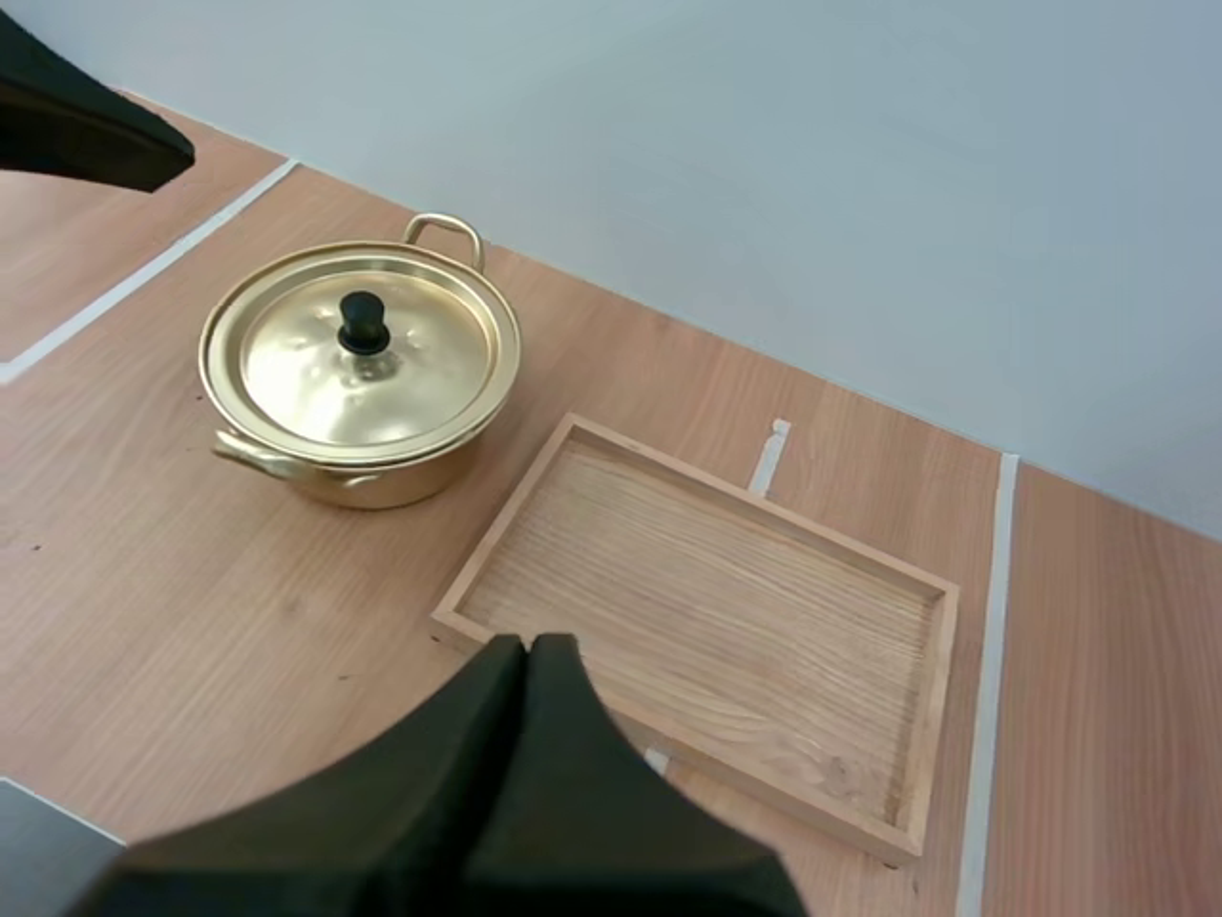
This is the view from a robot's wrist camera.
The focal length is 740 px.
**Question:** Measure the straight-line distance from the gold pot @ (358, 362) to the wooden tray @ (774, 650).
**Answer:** 28 cm.

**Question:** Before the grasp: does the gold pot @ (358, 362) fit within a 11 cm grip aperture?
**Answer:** No.

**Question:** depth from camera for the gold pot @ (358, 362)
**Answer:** 39 cm.

